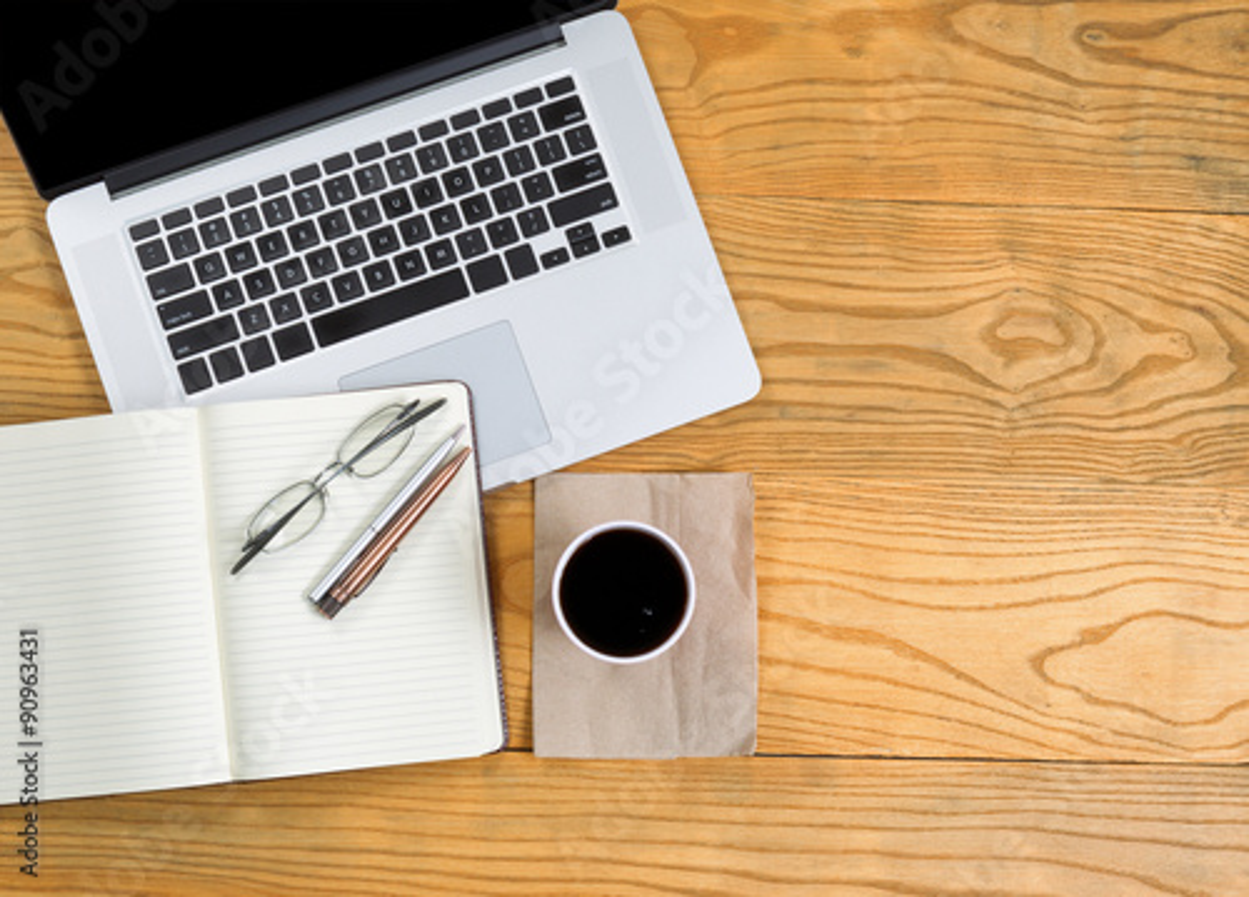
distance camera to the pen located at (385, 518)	96 centimetres
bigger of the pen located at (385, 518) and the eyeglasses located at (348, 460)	The eyeglasses
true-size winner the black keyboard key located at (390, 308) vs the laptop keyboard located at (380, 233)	The laptop keyboard
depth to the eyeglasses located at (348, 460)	97 centimetres
